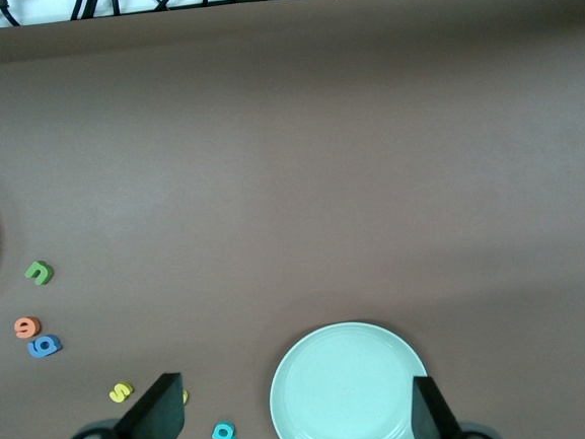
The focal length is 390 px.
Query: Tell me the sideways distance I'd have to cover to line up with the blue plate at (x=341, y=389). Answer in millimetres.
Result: Right by 32 millimetres.
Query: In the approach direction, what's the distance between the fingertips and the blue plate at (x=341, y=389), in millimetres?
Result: About 318 millimetres.
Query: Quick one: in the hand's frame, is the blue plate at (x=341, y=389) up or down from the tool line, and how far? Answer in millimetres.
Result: Down by 167 millimetres.
